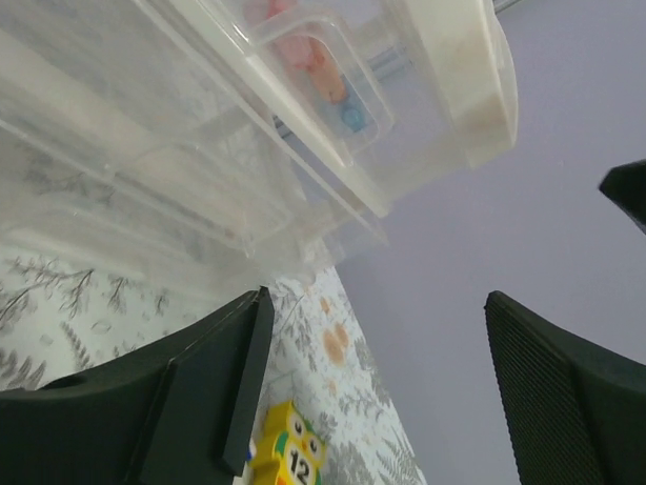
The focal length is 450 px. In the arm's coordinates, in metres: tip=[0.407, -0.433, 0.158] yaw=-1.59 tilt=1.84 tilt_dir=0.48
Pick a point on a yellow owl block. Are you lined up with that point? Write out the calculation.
Yellow owl block: at (282, 465)
Where the gripper would land if it went straight down: (49, 462)
Offset right in the picture ≈ 0.102 m
Offset up in the picture ≈ 0.080 m
Picture right, in the arm's axes = (cos(yaw), sin(yaw)) = (cos(-1.59), sin(-1.59)) = (-0.019, -1.000)
Picture up, in the arm's axes = (-sin(yaw), cos(yaw)) = (1.000, -0.019)
Move = offset right × picture right + offset up × picture up = 0.102 × (-0.019, -1.000) + 0.080 × (1.000, -0.019) = (0.078, -0.104) m
Goal = tip + move = (0.407, -0.433) + (0.078, -0.104) = (0.485, -0.537) m
Length of the move = √(0.078² + (-0.104)²) = 0.130 m
Lined up (within 0.02 m)? 0.130 ≥ 0.02, so no
